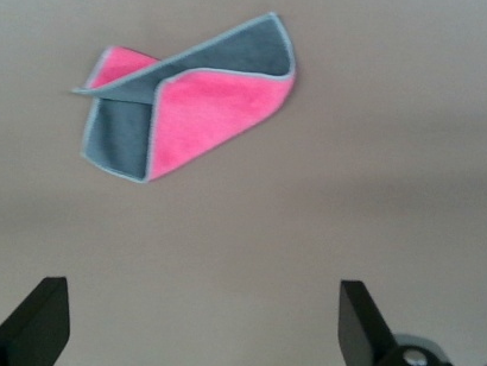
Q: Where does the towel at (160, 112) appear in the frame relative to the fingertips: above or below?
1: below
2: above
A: 2: above
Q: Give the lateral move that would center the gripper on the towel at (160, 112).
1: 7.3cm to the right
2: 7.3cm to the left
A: 2: 7.3cm to the left
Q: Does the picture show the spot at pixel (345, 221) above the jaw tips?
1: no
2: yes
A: 2: yes
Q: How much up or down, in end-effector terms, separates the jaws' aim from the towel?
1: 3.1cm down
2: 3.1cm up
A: 2: 3.1cm up
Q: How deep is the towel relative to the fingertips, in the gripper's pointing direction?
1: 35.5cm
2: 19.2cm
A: 1: 35.5cm
